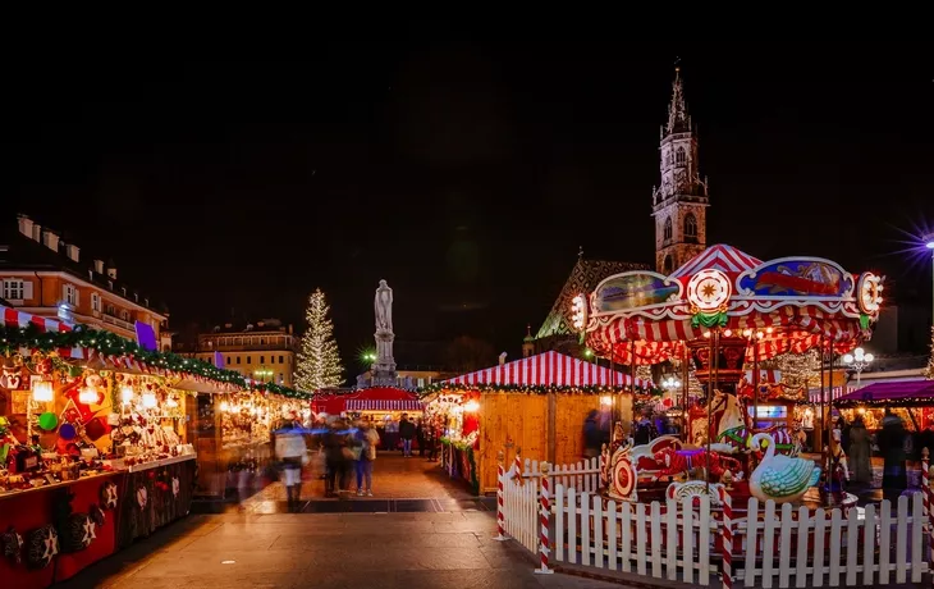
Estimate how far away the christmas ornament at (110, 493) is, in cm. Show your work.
Endpoints: (108, 481), (110, 509)
Actual size ≈ 33.8 cm
Size in pixels = √((110 - 108)² + (509 - 481)²) = 28 px
Focal length ≈ 770 px
Depth = focal length · actual size / size in pixels = 770 · 33.8 / 28 = 929.5 cm
